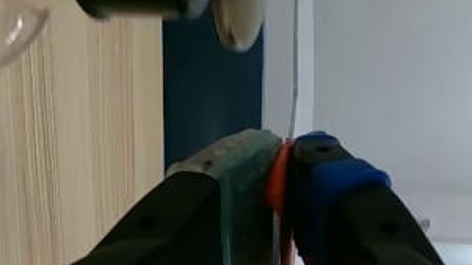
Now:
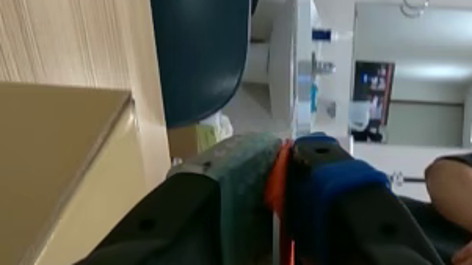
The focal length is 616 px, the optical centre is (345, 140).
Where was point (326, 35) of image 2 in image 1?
out of view
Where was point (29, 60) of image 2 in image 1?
out of view
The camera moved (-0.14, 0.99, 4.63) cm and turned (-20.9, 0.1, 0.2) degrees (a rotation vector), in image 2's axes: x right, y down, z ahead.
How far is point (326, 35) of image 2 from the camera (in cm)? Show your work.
Same point in image 1: out of view, so can't triangulate
Estimated depth ≈ 250.9 cm
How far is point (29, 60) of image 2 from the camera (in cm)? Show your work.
Same point in image 1: out of view, so can't triangulate
Estimated depth ≈ 34.4 cm
